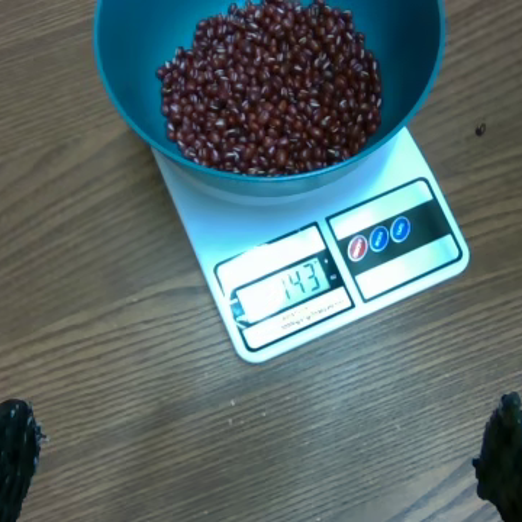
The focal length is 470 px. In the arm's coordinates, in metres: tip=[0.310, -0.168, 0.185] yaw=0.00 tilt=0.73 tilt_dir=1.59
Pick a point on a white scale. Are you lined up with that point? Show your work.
White scale: pixel (315, 258)
Where the gripper would land if it went straight down: (269, 406)
Error right in the picture ≈ 0.026 m
Error up in the picture ≈ 0.085 m
Picture right, in the arm's axes = (cos(yaw), sin(yaw)) = (cos(0.00), sin(0.00)) = (1.000, 0.000)
Picture up, in the arm's axes = (-sin(yaw), cos(yaw)) = (0.000, 1.000)
Move = error right × picture right + error up × picture up = 0.026 × (1.000, 0.000) + 0.085 × (0.000, 1.000) = (0.026, 0.085) m
New position = tip + move = (0.310, -0.168) + (0.026, 0.085) = (0.336, -0.083) m
Distance to move = √(0.026² + 0.085²) = 0.089 m
Lined up (within 0.02 m)? 0.089 ≥ 0.02, so no
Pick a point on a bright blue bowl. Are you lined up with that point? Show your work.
Bright blue bowl: pixel (141, 28)
Where the gripper would land if it went straight down: (269, 406)
Error right in the picture ≈ -0.073 m
Error up in the picture ≈ 0.199 m
Picture right, in the arm's axes = (cos(yaw), sin(yaw)) = (cos(0.00), sin(0.00)) = (1.000, 0.000)
Picture up, in the arm's axes = (-sin(yaw), cos(yaw)) = (0.000, 1.000)
Move = error right × picture right + error up × picture up = -0.073 × (1.000, 0.000) + 0.199 × (0.000, 1.000) = (-0.073, 0.199) m
New position = tip + move = (0.310, -0.168) + (-0.073, 0.199) = (0.237, 0.031) m
Distance to move = √((-0.073)² + 0.199²) = 0.212 m
Lined up (within 0.02 m)? 0.212 ≥ 0.02, so no
